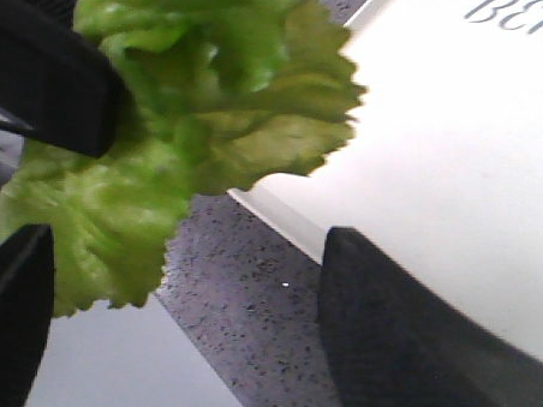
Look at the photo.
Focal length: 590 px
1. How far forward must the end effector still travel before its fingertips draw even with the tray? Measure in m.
0.172 m
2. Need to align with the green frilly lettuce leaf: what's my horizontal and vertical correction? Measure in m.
0.006 m right; 0.047 m up
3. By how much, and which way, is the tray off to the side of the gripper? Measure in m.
0.137 m right
